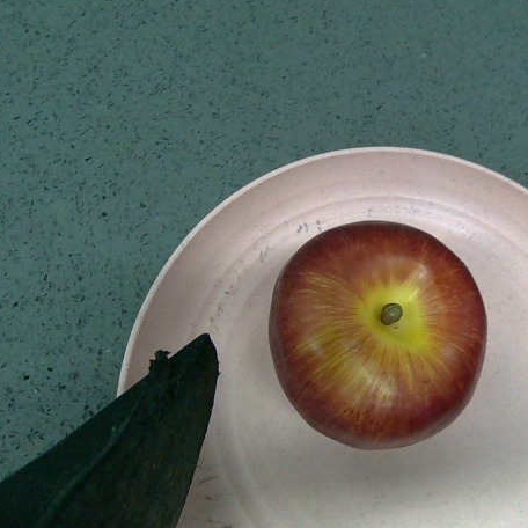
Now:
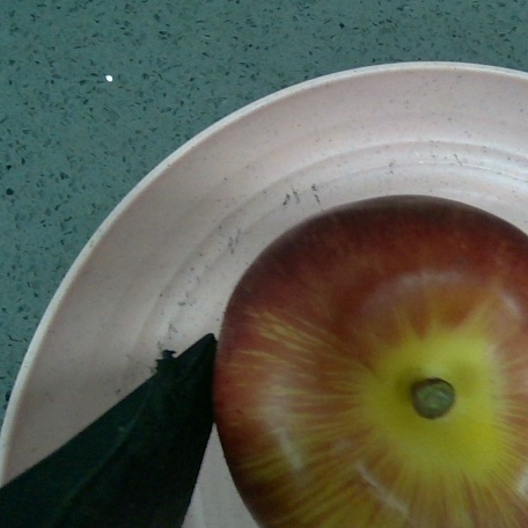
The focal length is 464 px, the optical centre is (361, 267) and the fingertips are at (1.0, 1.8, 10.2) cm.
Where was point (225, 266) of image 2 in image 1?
[256, 270]
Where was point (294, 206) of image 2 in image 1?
[304, 234]
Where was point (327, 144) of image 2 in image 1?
[328, 194]
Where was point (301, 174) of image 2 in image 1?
[310, 213]
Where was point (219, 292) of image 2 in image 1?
[251, 287]
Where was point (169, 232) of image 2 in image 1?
[224, 244]
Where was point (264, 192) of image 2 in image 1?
[285, 223]
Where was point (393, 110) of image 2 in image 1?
[372, 175]
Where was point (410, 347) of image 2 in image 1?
[380, 290]
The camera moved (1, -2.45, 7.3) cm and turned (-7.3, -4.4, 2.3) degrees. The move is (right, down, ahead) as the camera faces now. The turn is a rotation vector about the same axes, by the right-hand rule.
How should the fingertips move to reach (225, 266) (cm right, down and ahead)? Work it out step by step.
Match in image 1: (256, 270)
Lens distortion: small
With the camera's turn undone = (256, 270) rotated by (7.3, 4.4, -2.3) degrees = (291, 214)
Shift in x = 291 - 225 = 66 px
Pixels from centre = 291 - 361 = -70 px
Depth = (focal length · move right - pixels from centre · move ahead) / shift = (464 · 1 - (-70) · 7.3) / 66 = (464 - (-511)) / 66 = 975 / 66 = 14.8 cm
Right of the camera = (x - centre x) · depth / focal length = (225 - 361) · 14.8 / 464 = -4.3 cm
Down from the camera = (y - centre y) · depth / focal length = (266 - 267) · 14.8 / 464 = 0.0 cm
Offset = (right, down, depth) - fingertips = (-4.3, 0.0, 14.8) - (1.0, 1.8, 10.2) = (-5.3, -1.8, 4.6) cm
Between the fingers? no
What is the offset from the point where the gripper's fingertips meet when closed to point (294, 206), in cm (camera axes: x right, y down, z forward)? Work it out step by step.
Match in image 1: (304, 234)
Lens distortion: small
With the camera's turn undone = (304, 234) rotated by (7.3, 4.4, -2.3) degrees = (337, 176)
Shift in x = 337 - 294 = 43 px
Pixels from centre = 337 - 361 = -24 px
Depth = (focal length · move right - pixels from centre · move ahead) / shift = (464 · 1 - (-24) · 7.3) / 43 = (464 - (-175.2)) / 43 = 639.2 / 43 = 14.9 cm
Right of the camera = (x - centre x) · depth / focal length = (294 - 361) · 14.9 / 464 = -2.2 cm
Down from the camera = (y - centre y) · depth / focal length = (206 - 267) · 14.9 / 464 = -2.0 cm
Offset = (right, down, depth) - fingertips = (-2.2, -2.0, 14.9) - (1.0, 1.8, 10.2) = (-3.2, -3.8, 4.7) cm
Between the fingers? no
